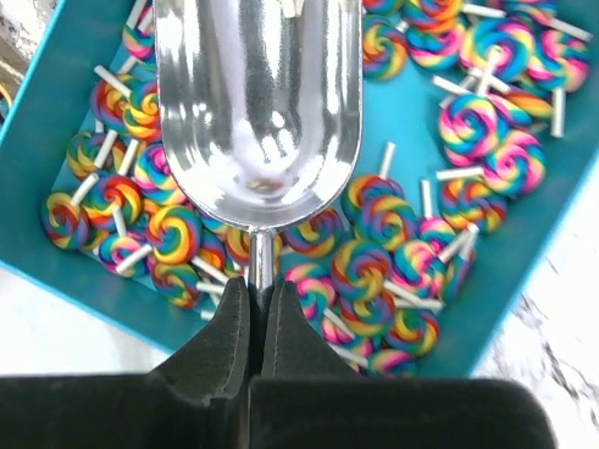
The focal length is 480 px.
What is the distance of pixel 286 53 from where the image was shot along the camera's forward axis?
12.1 cm

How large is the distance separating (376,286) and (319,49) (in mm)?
107

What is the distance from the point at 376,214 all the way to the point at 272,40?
4.02 inches

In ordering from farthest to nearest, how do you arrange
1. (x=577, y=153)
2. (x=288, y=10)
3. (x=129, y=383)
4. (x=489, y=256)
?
1. (x=489, y=256)
2. (x=577, y=153)
3. (x=288, y=10)
4. (x=129, y=383)

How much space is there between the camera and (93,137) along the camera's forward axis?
0.207 metres

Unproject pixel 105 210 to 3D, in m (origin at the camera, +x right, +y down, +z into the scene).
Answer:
(-0.083, -0.006, 0.202)

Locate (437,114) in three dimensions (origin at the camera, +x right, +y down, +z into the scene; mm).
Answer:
(60, -48, 212)

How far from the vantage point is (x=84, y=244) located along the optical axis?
0.209 meters

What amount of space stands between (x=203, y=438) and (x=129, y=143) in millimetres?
186

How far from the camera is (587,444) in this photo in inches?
9.12

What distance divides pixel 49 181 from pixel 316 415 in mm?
208

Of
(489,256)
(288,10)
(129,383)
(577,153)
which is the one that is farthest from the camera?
(489,256)

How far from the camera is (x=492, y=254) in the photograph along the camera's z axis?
0.641ft

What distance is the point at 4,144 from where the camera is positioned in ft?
0.530

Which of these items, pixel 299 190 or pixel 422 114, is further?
pixel 422 114

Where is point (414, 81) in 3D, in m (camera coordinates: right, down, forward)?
(0.050, -0.063, 0.211)

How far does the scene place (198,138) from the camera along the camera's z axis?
5.02 inches

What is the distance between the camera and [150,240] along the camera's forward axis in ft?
0.653

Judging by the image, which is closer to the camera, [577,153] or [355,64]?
[355,64]

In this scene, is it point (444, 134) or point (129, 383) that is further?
point (444, 134)

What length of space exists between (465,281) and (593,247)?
0.230ft

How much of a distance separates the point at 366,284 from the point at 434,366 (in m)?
0.042

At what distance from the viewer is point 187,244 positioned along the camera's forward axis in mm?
197
